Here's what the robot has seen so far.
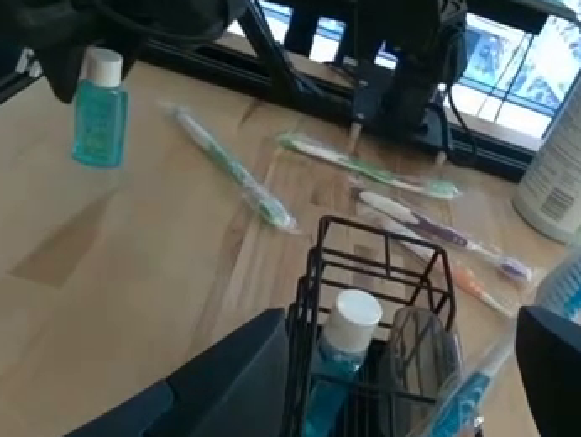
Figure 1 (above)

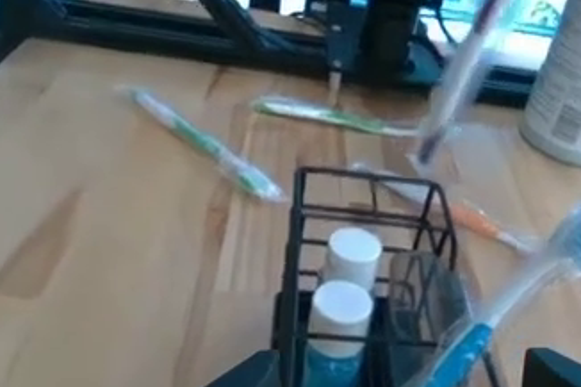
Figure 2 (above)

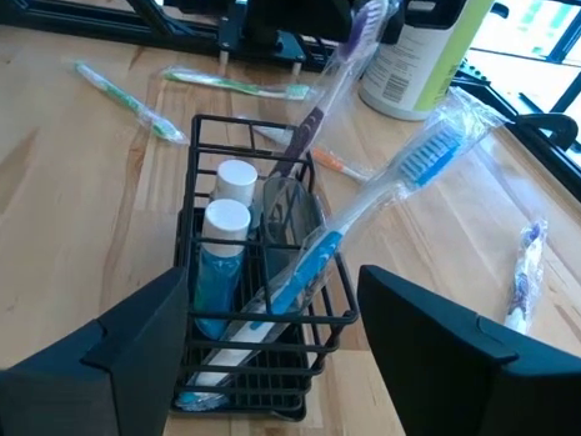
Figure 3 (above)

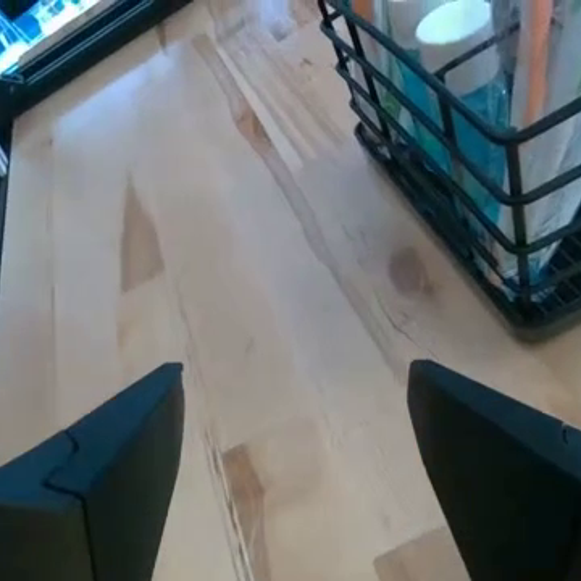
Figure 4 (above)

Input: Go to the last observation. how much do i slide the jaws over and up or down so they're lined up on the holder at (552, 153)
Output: Translate 70 mm right and 41 mm up.
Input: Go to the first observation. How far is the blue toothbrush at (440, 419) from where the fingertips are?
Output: That's about 118 mm.
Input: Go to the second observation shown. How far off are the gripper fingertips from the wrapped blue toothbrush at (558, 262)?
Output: It measures 92 mm.
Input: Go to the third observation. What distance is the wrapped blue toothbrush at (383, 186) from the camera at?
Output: Roughly 168 mm.
